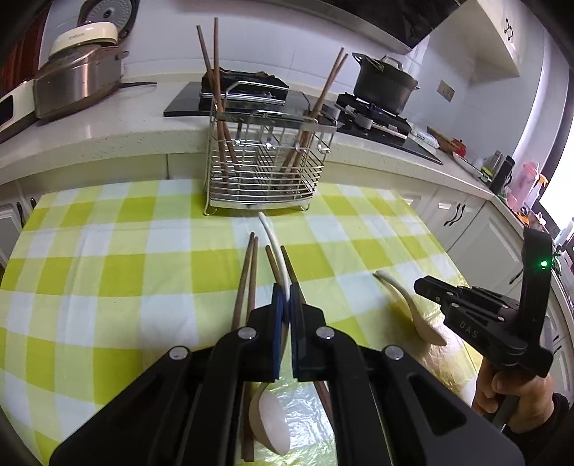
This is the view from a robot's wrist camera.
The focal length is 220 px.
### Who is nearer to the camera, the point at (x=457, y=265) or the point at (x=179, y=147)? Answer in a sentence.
Pretty sure it's the point at (x=179, y=147).

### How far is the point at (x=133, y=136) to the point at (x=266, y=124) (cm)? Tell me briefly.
About 20.3 centimeters apart.

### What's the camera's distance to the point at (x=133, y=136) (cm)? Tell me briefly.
24.1 centimeters, roughly.

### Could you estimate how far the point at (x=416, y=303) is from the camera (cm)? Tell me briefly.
Close to 27.0 centimeters.

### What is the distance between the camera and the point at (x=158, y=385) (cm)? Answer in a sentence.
I'd estimate 4.8 centimeters.

